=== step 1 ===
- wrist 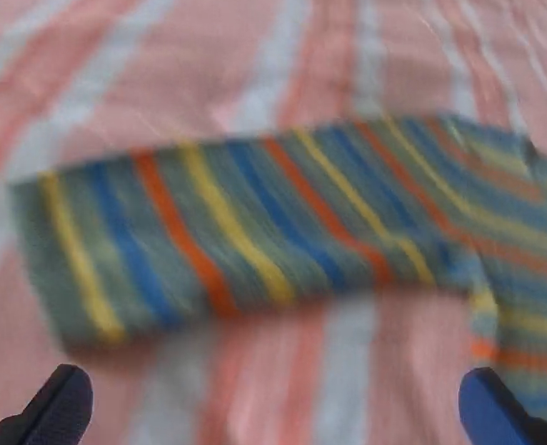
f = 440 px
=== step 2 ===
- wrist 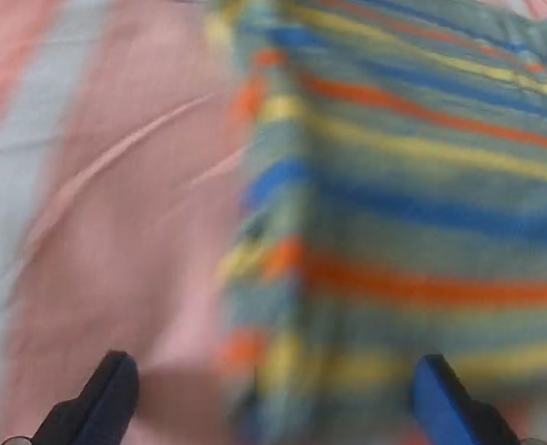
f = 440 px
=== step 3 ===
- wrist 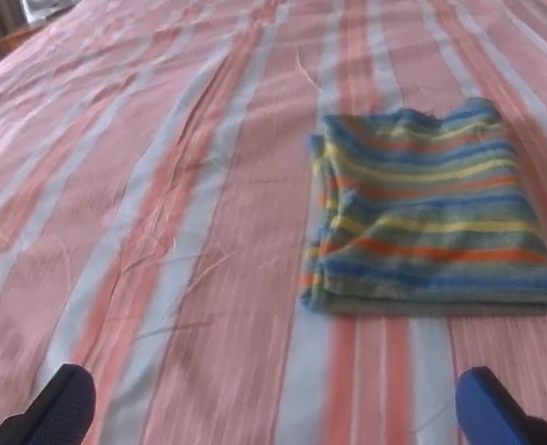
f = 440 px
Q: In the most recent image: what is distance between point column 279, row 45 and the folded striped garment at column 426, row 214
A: Straight line: 469 millimeters.
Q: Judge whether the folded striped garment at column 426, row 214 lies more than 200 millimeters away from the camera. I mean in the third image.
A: Yes.
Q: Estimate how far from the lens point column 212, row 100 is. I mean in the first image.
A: 282 millimeters from the camera.
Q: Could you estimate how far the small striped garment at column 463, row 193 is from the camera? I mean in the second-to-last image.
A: About 164 millimeters.
